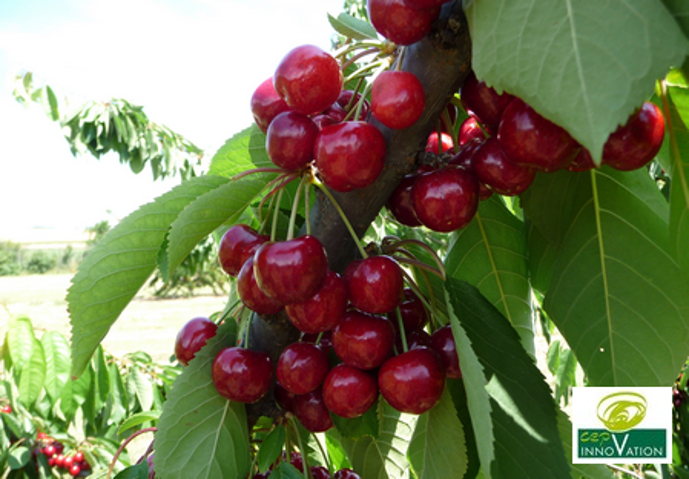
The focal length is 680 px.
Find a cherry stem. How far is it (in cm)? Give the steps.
Position in the image: (341, 215)
Opposite edges: (315, 178), (367, 257)
Apparent span = √((367 - 315)² + (257 - 178)²) = 95 px
Real span ≈ 3.7 cm
Depth = focal length × real span / apparent span = 680 × 3.7 / 95 = 26.5 cm
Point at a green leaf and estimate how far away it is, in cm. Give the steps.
Position in the image: (123, 266)
Opposite edges: (72, 373), (200, 177)
Apparent span = √((200 - 72)² + (373 - 177)²) = 234 px
Real span ≈ 9.6 cm
Depth = focal length × real span / apparent span = 680 × 9.6 / 234 = 27.9 cm
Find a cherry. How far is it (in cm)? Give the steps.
Position in the image: (534, 138)
Opposite edges: (502, 117), (570, 161)
Apparent span = √((570 - 502)² + (161 - 117)²) = 81 px
Real span ≈ 2.5 cm
Depth = focal length × real span / apparent span = 680 × 2.5 / 81 = 21.0 cm
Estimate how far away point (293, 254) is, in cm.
24.2
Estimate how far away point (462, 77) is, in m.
0.246
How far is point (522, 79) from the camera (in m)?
0.190
